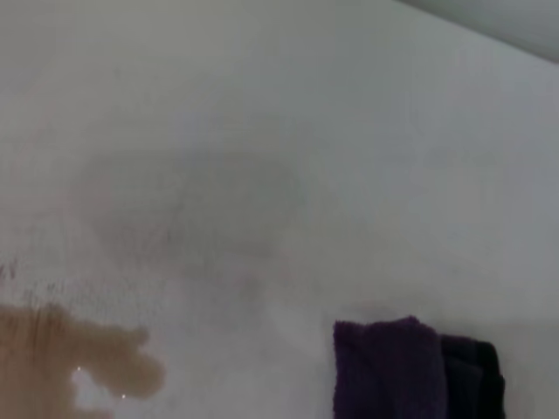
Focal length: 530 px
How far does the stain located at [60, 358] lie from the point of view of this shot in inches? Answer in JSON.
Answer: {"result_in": 9.0}
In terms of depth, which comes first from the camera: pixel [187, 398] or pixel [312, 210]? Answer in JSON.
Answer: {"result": "pixel [187, 398]"}
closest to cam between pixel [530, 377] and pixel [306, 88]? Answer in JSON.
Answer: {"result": "pixel [530, 377]"}
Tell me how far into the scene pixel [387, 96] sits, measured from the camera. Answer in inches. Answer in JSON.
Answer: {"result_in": 11.8}
